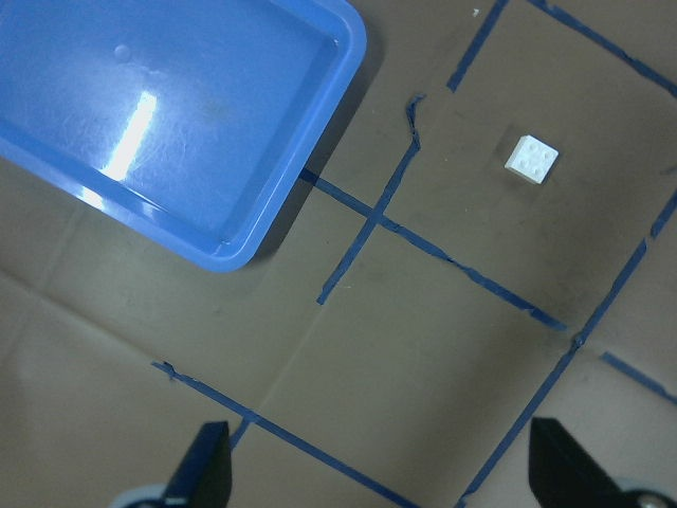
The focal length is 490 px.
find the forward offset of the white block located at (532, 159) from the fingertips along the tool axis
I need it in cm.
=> 29.6 cm.
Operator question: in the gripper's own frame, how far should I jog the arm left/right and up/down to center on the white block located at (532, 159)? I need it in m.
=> Right: 0.159 m, then up: 0.111 m.
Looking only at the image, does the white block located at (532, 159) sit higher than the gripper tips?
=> Yes.
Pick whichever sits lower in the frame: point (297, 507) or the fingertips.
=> Point (297, 507).
